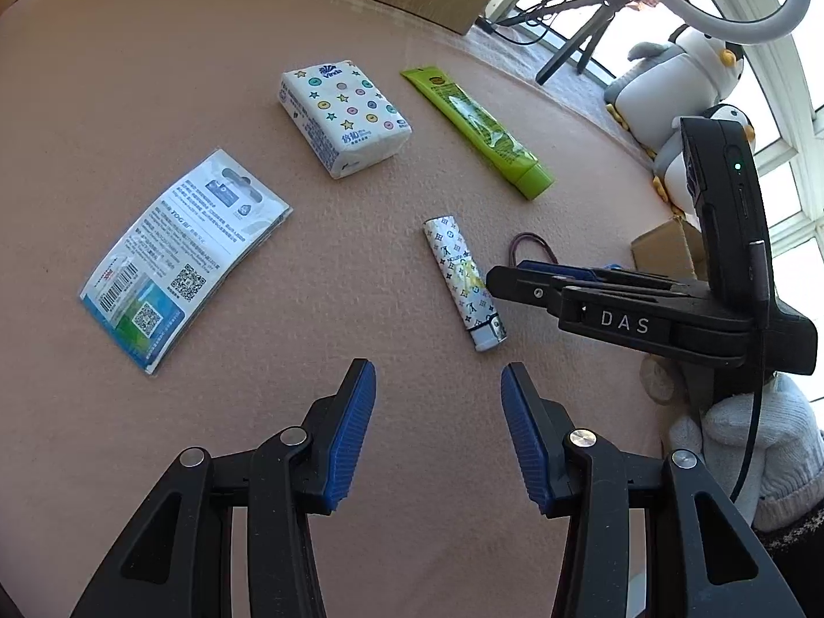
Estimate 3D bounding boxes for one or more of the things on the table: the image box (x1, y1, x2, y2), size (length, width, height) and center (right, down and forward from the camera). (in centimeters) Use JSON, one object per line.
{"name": "white tissue pack", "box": [279, 61, 411, 179], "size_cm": [7.7, 5.0, 2.9], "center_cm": [-4.6, -11.1, 18.6]}

